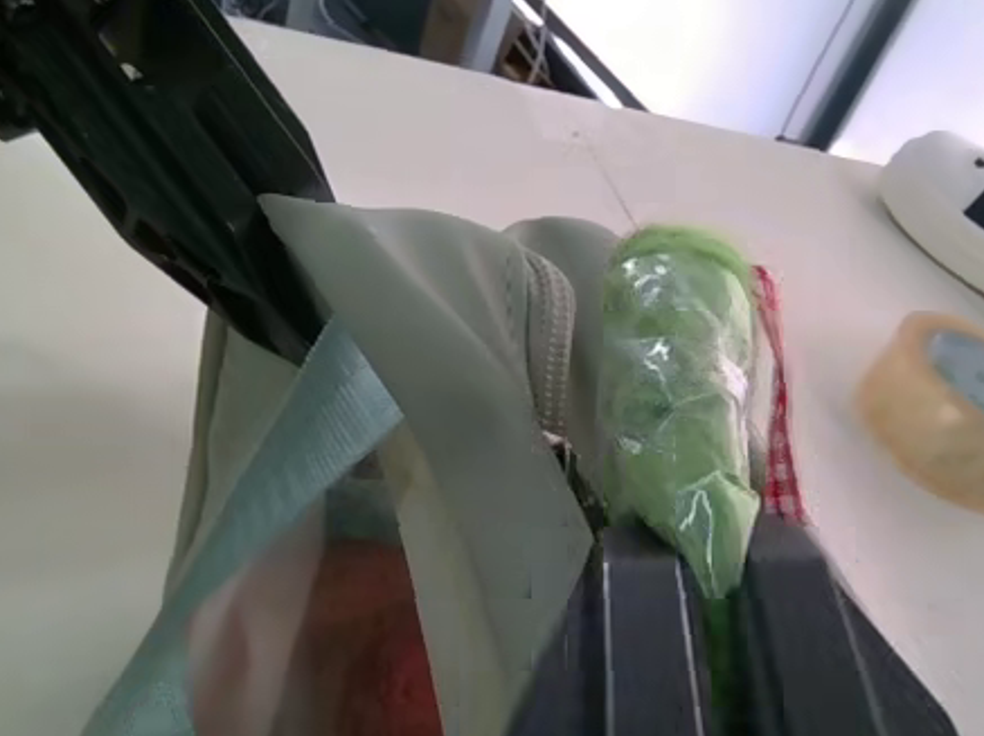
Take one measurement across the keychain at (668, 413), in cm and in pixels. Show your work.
Actual size ≈ 1.6 cm
Edge pixels: (597, 416), (750, 410)
Size in the image = √((750 - 597)² + (416 - 410)²) = 153 px
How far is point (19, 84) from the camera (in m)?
0.147
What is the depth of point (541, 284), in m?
0.140
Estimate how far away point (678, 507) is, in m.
0.079
